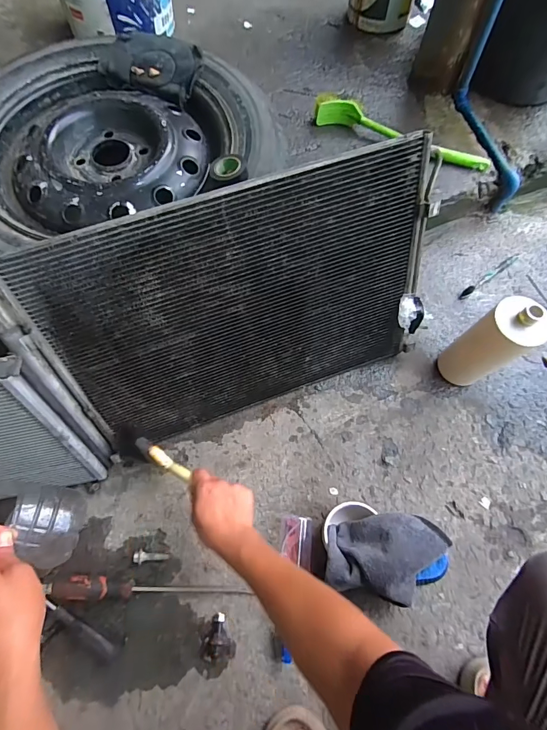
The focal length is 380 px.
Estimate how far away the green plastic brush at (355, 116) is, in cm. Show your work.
Opposite edges: (313, 110), (490, 161)
True size across the view ≈ 38.8 cm
Size in the image = sqrt((490 - 313)^2 + (161 - 110)^2) = 184 px
Distance = focal length * true size / size in the image = 380 * 38.8 / 184 = 80.1 cm
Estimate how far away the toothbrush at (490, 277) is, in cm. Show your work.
Opposite edges: (458, 299), (518, 255)
True size across the view ≈ 15.5 cm
Size in the image = sqrt((518 - 458)^2 + (299 - 255)^2) = 74 px
Distance = focal length * true size / size in the image = 380 * 15.5 / 74 = 79.6 cm
